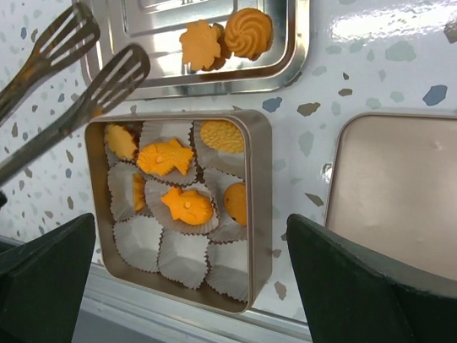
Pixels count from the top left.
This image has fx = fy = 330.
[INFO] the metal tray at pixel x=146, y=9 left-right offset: 47 mm left
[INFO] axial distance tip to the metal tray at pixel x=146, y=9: 271 mm
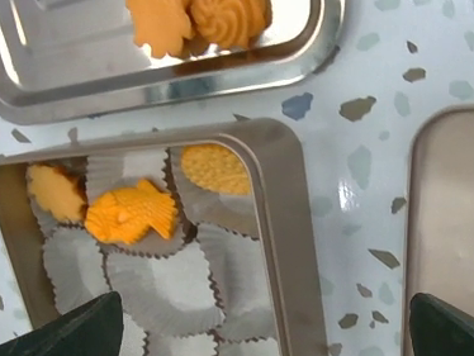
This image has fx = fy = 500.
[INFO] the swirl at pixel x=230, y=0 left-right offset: 18 mm left
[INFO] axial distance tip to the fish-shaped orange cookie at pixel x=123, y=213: 127 mm
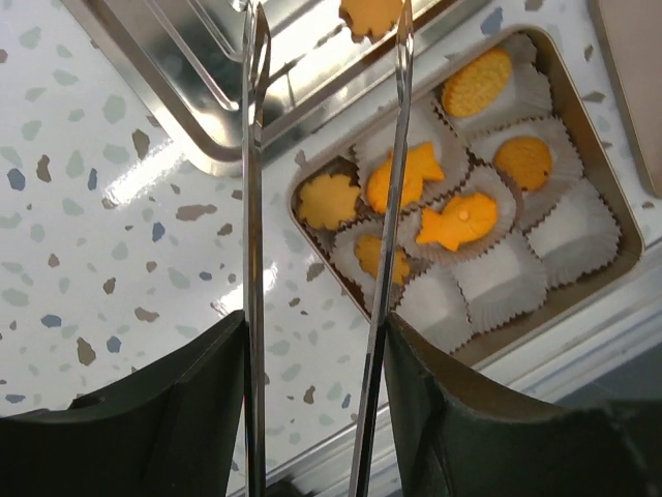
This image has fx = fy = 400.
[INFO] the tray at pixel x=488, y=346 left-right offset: 122 mm right
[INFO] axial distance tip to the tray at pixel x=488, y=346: 67 mm
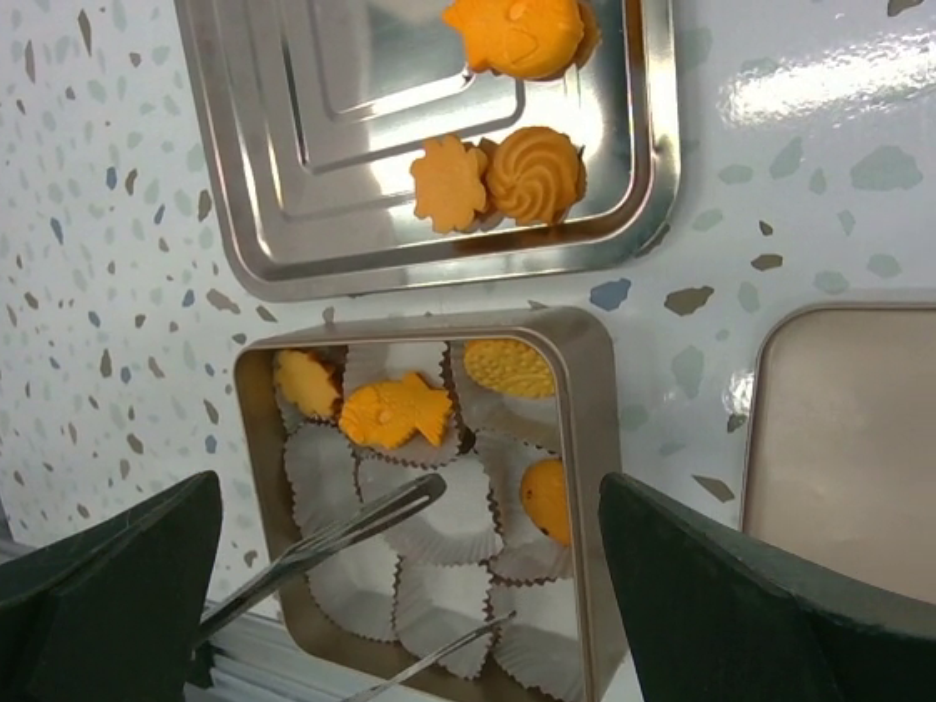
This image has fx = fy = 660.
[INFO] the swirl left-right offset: 52 mm right
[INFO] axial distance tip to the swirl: 166 mm
